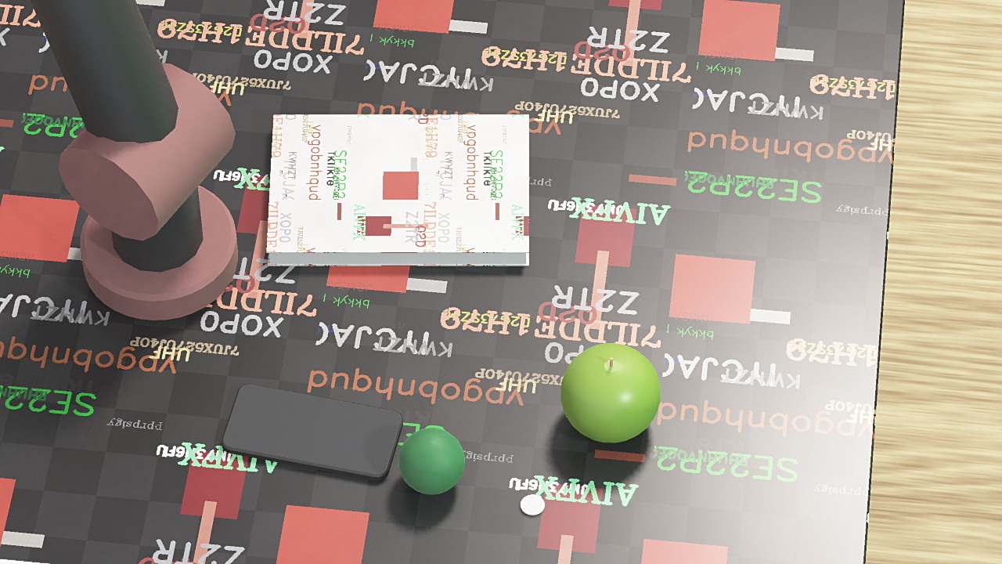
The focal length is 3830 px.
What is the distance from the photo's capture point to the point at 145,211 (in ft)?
10.269

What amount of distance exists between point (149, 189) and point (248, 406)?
20.8 centimetres

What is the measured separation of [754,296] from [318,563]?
45.2 cm

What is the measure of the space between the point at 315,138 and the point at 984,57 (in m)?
1.130

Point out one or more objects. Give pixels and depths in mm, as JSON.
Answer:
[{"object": "ball", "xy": [431, 460], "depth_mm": 3105}, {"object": "phone", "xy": [312, 432], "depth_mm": 3173}]

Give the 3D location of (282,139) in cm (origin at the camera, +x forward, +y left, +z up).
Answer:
(334.9, 19.1, 12.5)

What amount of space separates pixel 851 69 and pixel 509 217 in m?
0.356

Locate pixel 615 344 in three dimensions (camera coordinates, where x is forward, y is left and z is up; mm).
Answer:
(3155, -94, -51)

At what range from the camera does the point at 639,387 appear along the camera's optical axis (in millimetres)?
3126

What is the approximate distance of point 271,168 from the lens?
332.9cm

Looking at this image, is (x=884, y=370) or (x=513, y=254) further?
(x=884, y=370)

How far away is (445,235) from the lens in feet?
10.772

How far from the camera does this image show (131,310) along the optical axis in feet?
10.642

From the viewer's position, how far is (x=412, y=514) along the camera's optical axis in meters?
3.133

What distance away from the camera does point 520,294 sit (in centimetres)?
326.8

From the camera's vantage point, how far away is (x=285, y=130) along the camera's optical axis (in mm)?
3355

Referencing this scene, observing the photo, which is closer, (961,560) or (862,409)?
(862,409)

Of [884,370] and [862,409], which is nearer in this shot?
[862,409]
